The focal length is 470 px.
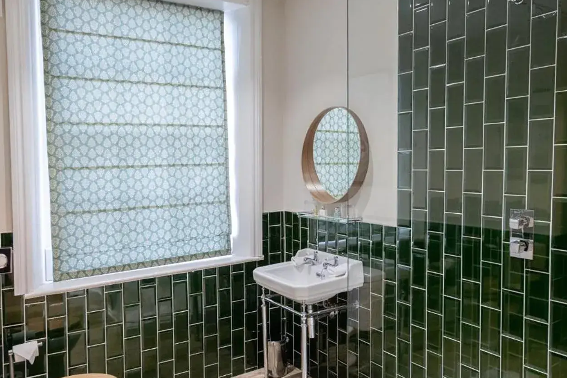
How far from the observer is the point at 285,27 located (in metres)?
3.31

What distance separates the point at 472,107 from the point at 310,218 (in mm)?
1226

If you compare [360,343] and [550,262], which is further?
[360,343]

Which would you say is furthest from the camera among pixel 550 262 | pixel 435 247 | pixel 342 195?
pixel 342 195

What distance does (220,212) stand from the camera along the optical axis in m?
3.11

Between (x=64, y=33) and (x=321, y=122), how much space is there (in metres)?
1.54

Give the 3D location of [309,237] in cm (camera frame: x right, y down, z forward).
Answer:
(16, 32, 306)

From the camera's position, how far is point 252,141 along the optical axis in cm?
313

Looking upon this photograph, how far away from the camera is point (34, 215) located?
2377mm

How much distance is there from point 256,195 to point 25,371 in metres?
1.69

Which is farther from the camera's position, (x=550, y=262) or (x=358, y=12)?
(x=358, y=12)

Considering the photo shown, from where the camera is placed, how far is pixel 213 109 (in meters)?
3.08

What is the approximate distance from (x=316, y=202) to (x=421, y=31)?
3.74 feet

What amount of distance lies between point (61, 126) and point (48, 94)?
0.17m

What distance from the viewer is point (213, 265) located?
294cm

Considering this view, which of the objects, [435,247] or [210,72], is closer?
[435,247]

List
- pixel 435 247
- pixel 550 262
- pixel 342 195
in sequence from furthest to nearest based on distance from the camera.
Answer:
pixel 342 195
pixel 435 247
pixel 550 262

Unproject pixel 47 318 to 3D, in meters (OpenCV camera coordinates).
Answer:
(-1.26, 0.69, 2.37)

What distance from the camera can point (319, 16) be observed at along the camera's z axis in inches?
118

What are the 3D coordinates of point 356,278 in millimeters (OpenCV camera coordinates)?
(401, 503, 2594)

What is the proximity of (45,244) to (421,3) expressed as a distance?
228 cm

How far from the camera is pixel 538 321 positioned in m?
1.89

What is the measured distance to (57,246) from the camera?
250cm
